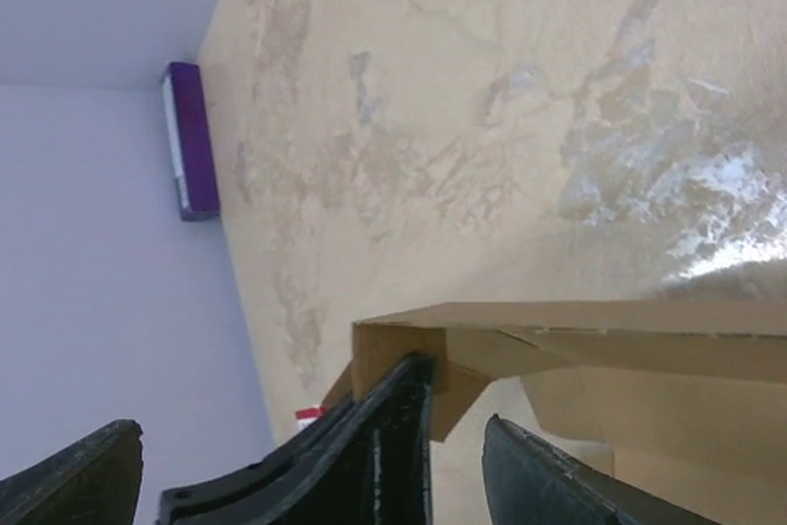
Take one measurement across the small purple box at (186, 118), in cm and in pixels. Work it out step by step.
Real size ≈ 19.3 cm
Edges: (179, 64), (201, 219)
Apparent size = sqrt((201 - 179)^2 + (219 - 64)^2) = 157 px
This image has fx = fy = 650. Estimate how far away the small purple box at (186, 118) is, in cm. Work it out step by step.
Depth = focal length * real size / apparent size = 650 * 19.3 / 157 = 79.9 cm
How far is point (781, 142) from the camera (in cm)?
24.8
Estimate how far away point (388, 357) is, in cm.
26.1
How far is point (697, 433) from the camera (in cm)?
28.6
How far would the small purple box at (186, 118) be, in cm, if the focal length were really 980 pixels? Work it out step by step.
Depth = focal length * real size / apparent size = 980 * 19.3 / 157 = 120.5 cm
